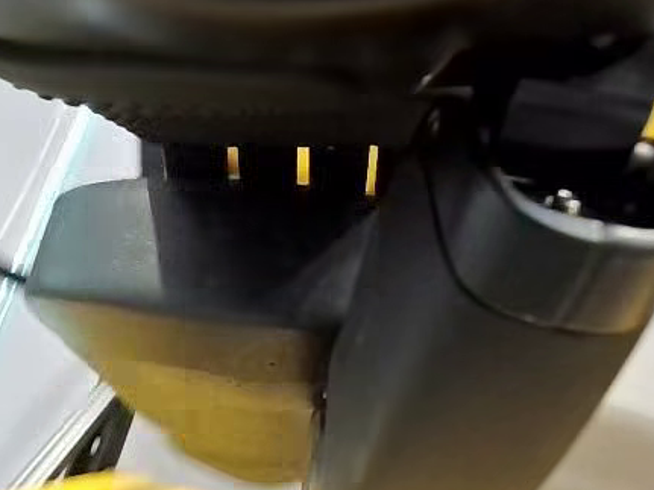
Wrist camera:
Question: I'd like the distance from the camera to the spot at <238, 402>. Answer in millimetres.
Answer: 110mm

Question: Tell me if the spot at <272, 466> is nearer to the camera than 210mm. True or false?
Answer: true

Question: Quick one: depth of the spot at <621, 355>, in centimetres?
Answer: 6.5cm

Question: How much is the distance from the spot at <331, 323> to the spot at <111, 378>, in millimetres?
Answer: 64mm

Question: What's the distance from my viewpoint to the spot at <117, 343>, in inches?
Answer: 3.9in

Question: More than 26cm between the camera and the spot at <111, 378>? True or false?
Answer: false

